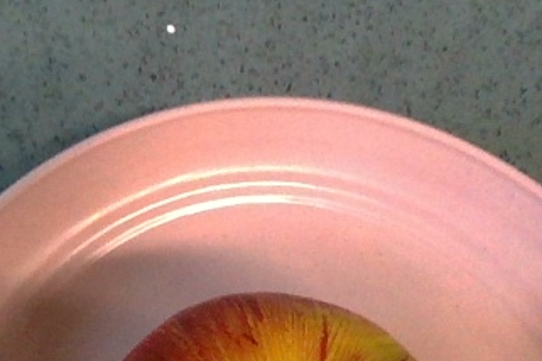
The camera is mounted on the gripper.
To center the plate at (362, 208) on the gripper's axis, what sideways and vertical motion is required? right 4.1 cm; down 3.6 cm
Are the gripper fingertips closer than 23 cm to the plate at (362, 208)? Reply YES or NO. YES
